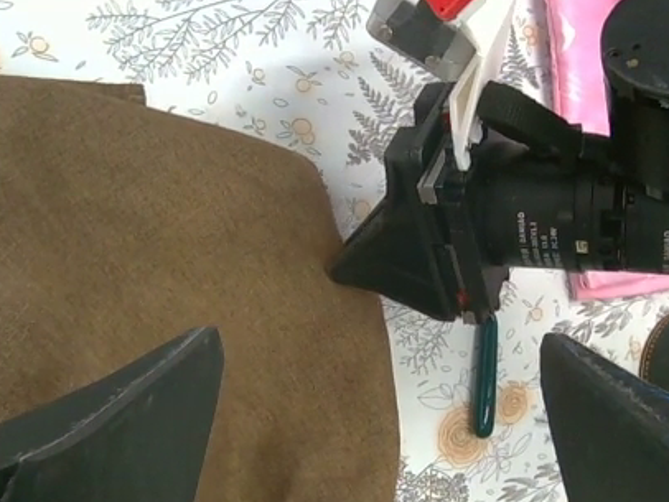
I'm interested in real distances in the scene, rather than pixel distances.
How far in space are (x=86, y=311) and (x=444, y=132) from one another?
0.584 feet

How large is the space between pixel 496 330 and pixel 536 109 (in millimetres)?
198

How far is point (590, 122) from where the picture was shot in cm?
43.9

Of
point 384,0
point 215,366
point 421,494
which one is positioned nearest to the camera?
point 215,366

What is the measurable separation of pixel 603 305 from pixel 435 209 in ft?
0.854

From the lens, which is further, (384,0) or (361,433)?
(361,433)

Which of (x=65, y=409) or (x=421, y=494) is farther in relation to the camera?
(x=421, y=494)

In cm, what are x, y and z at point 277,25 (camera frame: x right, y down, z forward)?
(-3.2, -12.9, 37.5)

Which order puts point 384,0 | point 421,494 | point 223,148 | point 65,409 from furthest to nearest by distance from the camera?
1. point 421,494
2. point 223,148
3. point 384,0
4. point 65,409

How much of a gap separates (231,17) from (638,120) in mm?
246

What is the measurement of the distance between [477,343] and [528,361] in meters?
0.045

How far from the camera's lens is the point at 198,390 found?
137 millimetres

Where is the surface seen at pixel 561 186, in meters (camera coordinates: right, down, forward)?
(0.090, -0.026, 0.252)

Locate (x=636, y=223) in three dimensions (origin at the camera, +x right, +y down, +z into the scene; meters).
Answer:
(0.116, -0.011, 0.239)

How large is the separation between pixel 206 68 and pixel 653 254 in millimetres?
248

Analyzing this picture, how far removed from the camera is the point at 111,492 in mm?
95

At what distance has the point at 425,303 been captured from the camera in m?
0.324

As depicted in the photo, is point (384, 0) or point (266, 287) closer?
point (384, 0)

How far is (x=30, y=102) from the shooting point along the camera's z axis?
0.299 m

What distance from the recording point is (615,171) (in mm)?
241

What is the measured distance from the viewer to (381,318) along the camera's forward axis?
37.8 centimetres

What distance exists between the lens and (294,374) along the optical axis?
1.223 ft

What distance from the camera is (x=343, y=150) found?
0.389 meters
